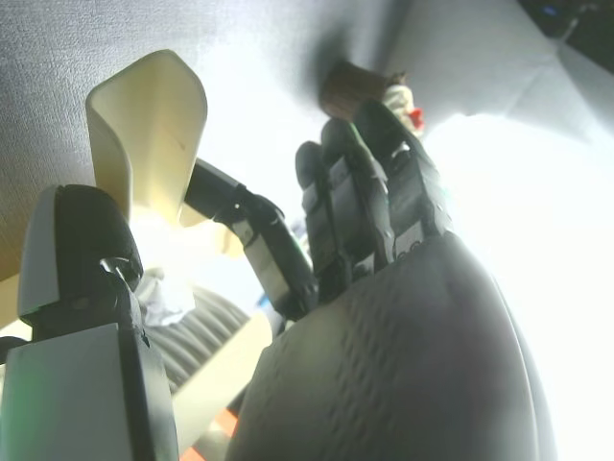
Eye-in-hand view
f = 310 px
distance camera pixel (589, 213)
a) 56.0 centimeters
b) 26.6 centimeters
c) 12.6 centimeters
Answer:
b) 26.6 centimeters
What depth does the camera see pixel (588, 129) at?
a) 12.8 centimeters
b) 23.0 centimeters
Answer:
b) 23.0 centimeters
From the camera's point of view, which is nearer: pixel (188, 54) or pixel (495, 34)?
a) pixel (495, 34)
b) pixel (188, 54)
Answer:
b) pixel (188, 54)
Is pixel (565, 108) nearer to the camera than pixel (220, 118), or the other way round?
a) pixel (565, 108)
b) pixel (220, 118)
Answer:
b) pixel (220, 118)
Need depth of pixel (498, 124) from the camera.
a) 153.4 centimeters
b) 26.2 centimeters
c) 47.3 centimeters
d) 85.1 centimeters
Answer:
b) 26.2 centimeters
